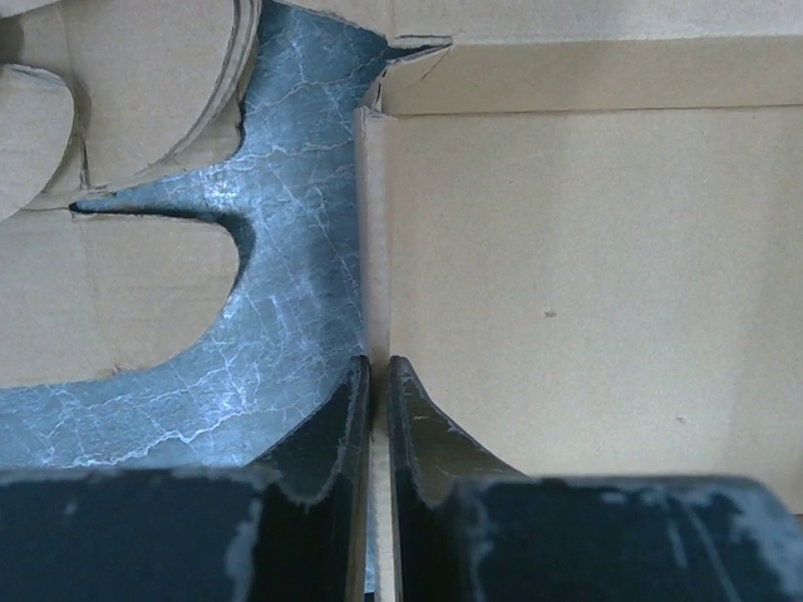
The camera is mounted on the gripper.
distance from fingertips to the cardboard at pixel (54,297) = 114 millimeters
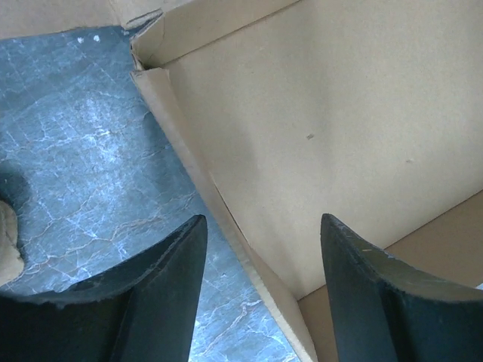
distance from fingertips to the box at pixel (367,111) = 109 millimeters
